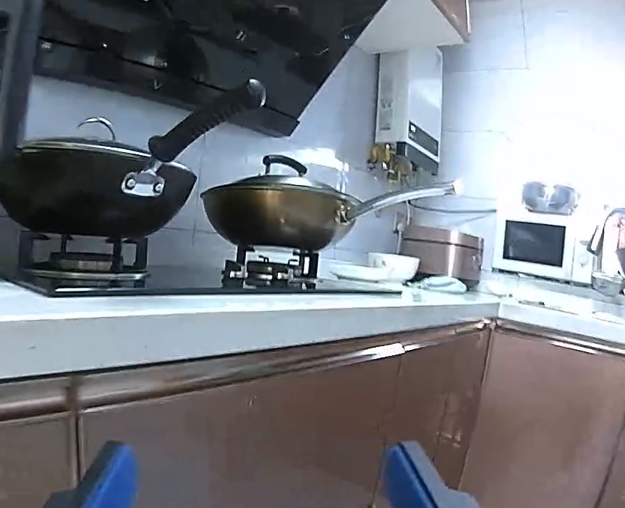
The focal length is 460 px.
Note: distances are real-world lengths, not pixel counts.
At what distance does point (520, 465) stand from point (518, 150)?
121.7cm

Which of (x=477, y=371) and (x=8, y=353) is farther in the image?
(x=477, y=371)

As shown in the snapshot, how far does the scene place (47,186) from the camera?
1.637 feet

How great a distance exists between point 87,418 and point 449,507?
12.89 inches

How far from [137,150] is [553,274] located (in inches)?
61.67

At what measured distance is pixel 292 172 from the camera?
96.5 centimetres

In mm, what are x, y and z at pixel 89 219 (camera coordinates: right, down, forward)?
(-287, -52, 550)

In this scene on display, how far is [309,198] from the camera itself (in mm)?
814

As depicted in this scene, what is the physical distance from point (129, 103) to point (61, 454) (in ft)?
2.693

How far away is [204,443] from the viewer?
427 mm

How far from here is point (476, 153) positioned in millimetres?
1843

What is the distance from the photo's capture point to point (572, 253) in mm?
1539

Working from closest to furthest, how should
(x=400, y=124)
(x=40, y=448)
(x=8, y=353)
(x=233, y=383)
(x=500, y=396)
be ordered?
(x=8, y=353)
(x=40, y=448)
(x=233, y=383)
(x=500, y=396)
(x=400, y=124)

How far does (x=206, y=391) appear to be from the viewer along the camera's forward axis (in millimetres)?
426

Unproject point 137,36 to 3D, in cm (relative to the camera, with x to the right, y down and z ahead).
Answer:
(-33.2, -45.1, 80.5)

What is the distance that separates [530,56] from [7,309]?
2056 millimetres

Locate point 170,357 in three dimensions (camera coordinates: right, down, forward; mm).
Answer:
(-124, 89, 380)

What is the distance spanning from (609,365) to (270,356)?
1007 mm

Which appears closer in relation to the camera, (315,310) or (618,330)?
(315,310)

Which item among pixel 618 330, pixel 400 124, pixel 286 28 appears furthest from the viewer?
pixel 400 124

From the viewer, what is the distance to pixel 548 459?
3.551 feet

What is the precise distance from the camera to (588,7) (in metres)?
1.534

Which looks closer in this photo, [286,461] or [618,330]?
[286,461]
